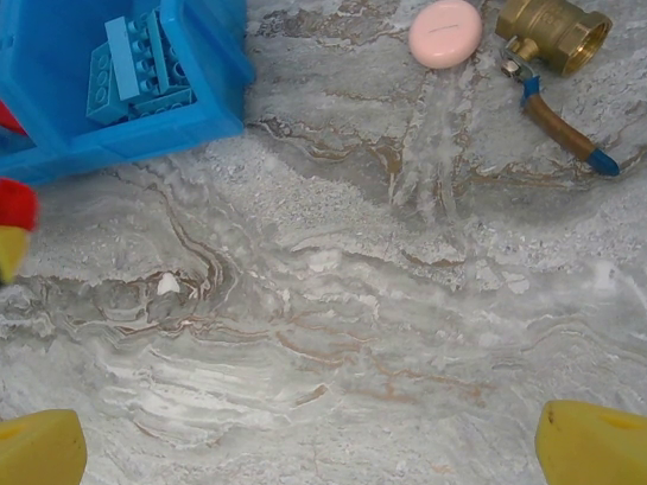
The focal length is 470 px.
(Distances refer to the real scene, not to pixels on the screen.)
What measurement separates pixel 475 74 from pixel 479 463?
252 millimetres

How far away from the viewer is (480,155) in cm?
31.1

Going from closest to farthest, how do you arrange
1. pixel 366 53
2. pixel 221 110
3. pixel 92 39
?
1. pixel 221 110
2. pixel 366 53
3. pixel 92 39

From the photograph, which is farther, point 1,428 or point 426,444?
point 426,444

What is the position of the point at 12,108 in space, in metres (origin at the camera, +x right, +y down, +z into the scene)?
(-0.226, -0.097, 0.327)

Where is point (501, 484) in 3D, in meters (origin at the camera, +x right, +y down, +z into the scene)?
(0.100, 0.136, 0.259)

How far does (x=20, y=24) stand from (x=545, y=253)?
397 millimetres

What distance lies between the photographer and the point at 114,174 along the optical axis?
0.418m

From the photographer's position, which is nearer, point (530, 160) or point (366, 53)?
point (530, 160)

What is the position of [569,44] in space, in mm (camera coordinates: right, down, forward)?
(143, -115, 275)

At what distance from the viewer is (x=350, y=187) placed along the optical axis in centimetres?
33.6

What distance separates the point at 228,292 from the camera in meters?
0.348

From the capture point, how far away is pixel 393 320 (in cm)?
30.2

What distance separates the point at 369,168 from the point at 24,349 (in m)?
0.344

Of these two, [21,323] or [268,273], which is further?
[21,323]

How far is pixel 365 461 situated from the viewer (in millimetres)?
286

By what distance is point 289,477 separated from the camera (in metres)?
0.299

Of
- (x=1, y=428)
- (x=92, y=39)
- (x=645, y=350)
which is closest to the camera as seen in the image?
(x=1, y=428)

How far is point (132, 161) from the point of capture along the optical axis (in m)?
0.412

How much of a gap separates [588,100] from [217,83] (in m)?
0.243

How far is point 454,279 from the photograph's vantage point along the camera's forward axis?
296 mm

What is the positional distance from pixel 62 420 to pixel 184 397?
272 mm

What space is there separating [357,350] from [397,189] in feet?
0.372
